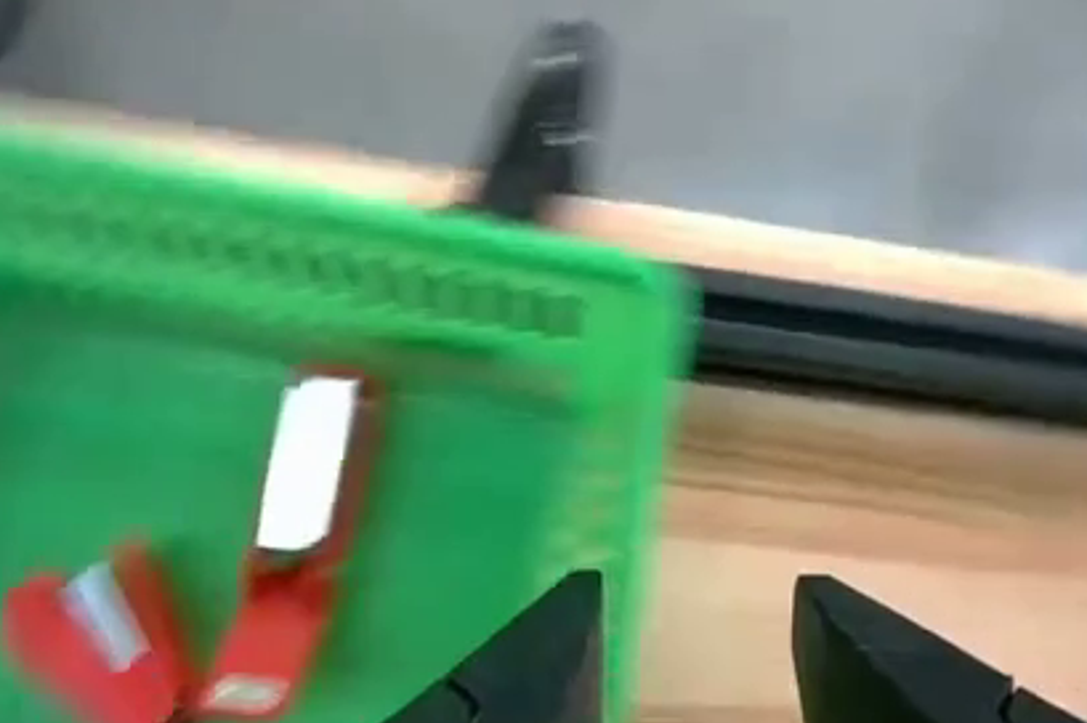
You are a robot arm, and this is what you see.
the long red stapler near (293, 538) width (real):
1.7 centimeters.
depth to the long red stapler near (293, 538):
16.4 centimeters.
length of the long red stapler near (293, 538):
6.9 centimeters.
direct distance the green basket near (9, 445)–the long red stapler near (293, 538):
6.6 centimeters.
